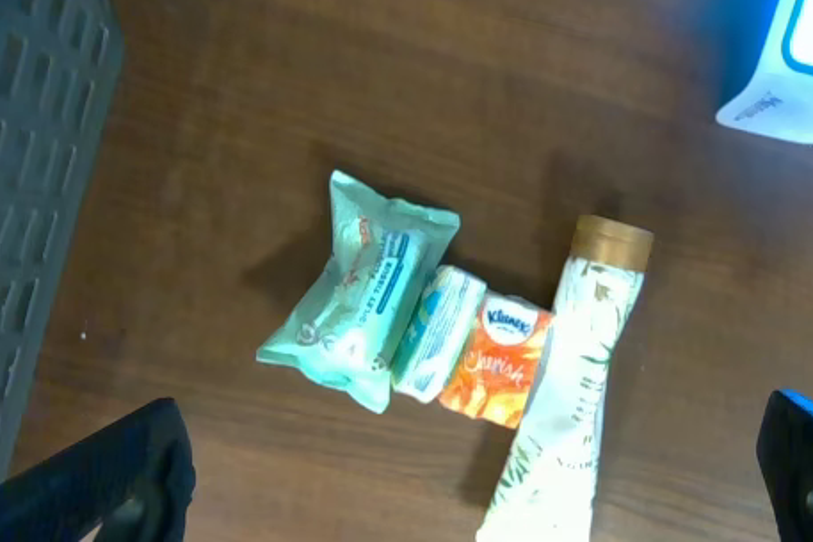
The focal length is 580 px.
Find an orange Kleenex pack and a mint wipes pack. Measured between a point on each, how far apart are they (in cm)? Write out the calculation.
Orange Kleenex pack: pixel (495, 374), depth ≈ 34.7 cm
Mint wipes pack: pixel (337, 340), depth ≈ 31.9 cm
Offset in the image plane ≈ 9.2 cm
Depth offset = 34.7 − 31.9 = 2.8 cm
Straight-line distance = √(offset in the image plane² + depth offset²) = √(9.2² + 2.8²) = 9.6 cm
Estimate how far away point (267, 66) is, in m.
0.368
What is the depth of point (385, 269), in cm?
32.8
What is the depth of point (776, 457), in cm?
9.1
